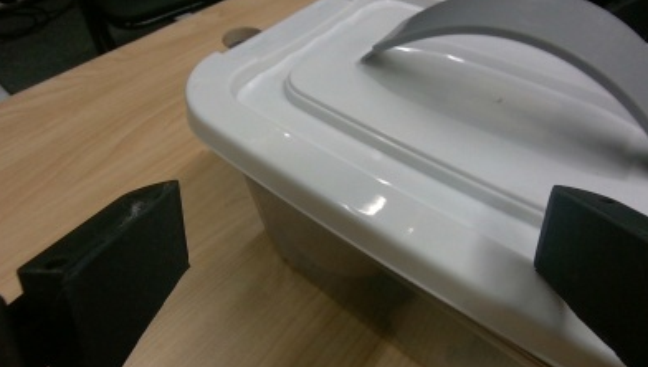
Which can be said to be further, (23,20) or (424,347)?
(23,20)

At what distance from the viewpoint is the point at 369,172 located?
12.9 cm

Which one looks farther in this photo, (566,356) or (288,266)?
(288,266)

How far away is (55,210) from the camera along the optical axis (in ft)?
0.89

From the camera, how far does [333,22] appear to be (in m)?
0.19

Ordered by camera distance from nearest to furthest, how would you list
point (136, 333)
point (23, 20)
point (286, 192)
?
1. point (136, 333)
2. point (286, 192)
3. point (23, 20)

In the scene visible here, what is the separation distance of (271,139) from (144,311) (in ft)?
0.25

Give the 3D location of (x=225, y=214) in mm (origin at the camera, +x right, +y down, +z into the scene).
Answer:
(-75, 23, 273)

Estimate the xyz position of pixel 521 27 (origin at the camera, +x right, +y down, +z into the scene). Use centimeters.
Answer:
(6.2, -4.9, 11.1)

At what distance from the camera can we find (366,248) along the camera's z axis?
0.390 ft

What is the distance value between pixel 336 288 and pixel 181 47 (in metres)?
0.32

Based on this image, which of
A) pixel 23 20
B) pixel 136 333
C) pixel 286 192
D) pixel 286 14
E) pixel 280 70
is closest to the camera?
pixel 136 333

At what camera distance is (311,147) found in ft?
0.44

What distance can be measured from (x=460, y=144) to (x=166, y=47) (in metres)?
0.38

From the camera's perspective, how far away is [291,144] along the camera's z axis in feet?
0.44

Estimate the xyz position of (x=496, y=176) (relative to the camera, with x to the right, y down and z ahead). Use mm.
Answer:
(61, -3, 126)

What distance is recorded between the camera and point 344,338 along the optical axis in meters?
0.22

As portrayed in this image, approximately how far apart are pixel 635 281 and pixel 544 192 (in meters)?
0.05

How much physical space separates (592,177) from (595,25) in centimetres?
4.9

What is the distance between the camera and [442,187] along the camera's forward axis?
12.8cm

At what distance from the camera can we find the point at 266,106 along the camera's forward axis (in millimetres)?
151

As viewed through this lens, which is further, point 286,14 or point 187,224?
point 286,14

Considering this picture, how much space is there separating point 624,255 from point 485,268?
0.138ft
